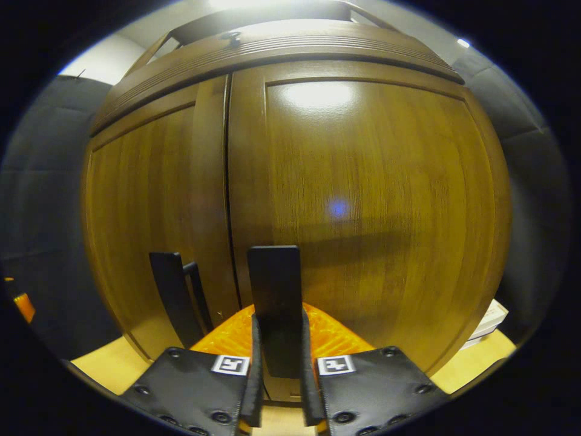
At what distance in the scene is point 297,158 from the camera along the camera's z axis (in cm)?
13.3

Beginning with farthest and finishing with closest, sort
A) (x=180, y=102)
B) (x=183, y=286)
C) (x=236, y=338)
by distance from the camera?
(x=180, y=102) → (x=183, y=286) → (x=236, y=338)

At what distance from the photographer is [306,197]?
13.4 cm

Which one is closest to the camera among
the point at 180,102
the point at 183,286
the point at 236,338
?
the point at 236,338

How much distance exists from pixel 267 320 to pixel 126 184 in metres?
0.207

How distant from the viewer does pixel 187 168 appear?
5.68 inches

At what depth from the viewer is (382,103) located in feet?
0.393

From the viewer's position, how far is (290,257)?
10.5 centimetres

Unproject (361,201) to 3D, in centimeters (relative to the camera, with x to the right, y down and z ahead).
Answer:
(4.9, -1.3, 12.9)

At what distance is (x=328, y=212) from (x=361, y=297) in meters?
0.080

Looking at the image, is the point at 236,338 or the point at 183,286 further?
the point at 183,286

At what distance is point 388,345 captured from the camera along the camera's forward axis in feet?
0.440

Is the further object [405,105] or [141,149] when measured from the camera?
[141,149]

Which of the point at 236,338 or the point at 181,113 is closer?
the point at 236,338

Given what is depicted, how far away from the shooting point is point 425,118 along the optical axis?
0.114 meters

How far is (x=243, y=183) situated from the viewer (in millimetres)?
139

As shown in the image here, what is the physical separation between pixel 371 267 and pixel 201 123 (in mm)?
195

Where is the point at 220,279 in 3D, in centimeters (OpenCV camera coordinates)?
(-5.7, 5.8, 14.6)

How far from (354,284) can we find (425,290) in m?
0.069

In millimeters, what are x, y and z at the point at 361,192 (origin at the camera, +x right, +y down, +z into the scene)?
(50, -20, 129)

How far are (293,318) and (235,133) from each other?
156 mm

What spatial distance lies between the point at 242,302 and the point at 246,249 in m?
0.055

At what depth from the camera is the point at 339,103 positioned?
12.6cm
